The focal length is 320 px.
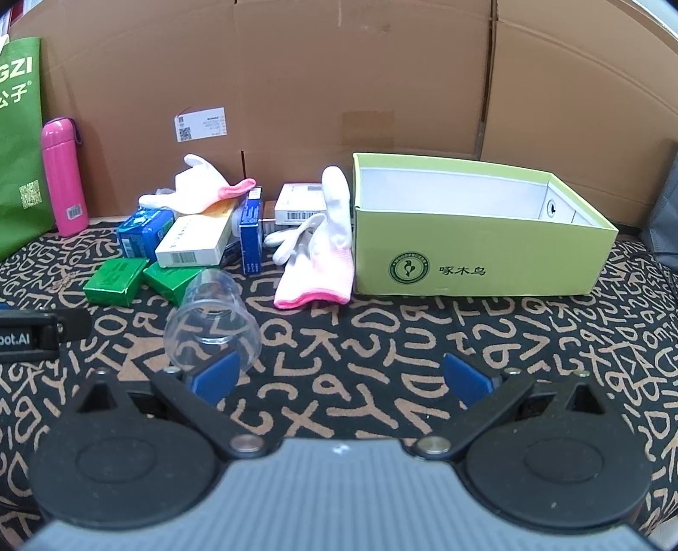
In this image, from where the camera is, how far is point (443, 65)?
0.336 metres

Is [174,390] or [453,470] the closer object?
[453,470]

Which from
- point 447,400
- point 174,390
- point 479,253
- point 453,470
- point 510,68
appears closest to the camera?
point 453,470

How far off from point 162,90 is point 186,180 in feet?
0.508

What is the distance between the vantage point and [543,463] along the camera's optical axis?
0.043 metres

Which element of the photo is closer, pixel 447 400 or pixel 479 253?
pixel 447 400

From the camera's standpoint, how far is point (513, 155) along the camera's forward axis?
39.9cm

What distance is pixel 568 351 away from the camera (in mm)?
227

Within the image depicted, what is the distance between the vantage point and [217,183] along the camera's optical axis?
0.374 metres

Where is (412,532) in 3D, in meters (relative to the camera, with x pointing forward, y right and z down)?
(0.034, 0.011, 0.037)

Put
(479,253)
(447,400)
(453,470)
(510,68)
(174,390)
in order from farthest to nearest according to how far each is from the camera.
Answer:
(510,68), (479,253), (447,400), (174,390), (453,470)

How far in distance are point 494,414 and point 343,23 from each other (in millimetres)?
424

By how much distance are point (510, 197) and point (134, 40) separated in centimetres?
57.7

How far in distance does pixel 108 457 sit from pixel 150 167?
0.487m

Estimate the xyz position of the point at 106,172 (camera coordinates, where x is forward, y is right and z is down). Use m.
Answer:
(0.408, -0.387, -0.170)

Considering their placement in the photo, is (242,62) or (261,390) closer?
(261,390)

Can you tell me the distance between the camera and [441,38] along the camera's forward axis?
1.028ft

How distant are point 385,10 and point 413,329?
0.378 metres

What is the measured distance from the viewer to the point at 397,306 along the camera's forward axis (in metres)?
0.281

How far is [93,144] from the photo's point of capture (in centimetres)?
37.7

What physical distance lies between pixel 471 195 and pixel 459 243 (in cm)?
16.0

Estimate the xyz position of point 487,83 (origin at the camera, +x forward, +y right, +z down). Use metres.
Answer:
(0.344, 0.202, -0.262)

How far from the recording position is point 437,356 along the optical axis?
0.767 feet
